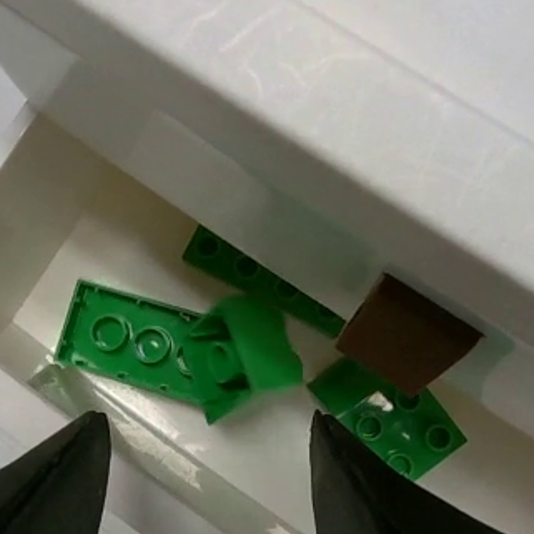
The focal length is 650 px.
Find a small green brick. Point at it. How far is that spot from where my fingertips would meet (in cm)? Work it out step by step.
Where the fingertips would meet: pixel (209, 428), depth ≈ 14.9 cm
Small green brick: pixel (408, 430), depth ≈ 22.2 cm
Ahead = object depth − fingertip depth = 22.2 − 14.9 = 7.3 cm
Right of the fingertips ≈ 6.5 cm
Down from the fingertips ≈ 0.9 cm
Total distance = √(ahead² + right² + down²) = √(7.3² + 6.5² + 0.9²) = 9.8 cm
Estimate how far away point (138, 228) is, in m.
0.248
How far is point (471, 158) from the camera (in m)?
0.080
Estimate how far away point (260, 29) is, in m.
0.083
